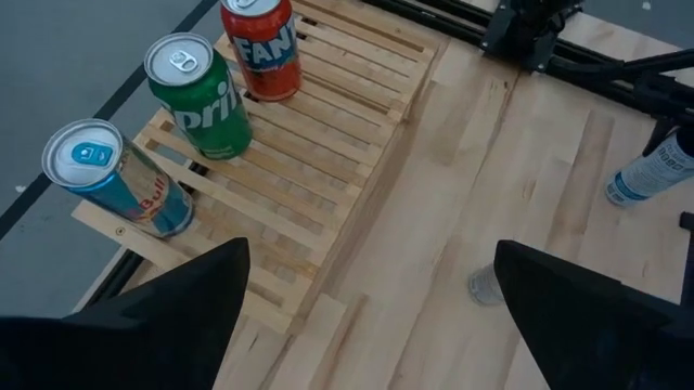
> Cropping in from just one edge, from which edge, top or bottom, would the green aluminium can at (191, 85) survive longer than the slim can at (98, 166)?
Bottom.
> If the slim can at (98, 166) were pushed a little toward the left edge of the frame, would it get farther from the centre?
Yes.
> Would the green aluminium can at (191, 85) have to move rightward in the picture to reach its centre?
Yes.
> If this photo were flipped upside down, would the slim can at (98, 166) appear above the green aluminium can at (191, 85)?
Yes.
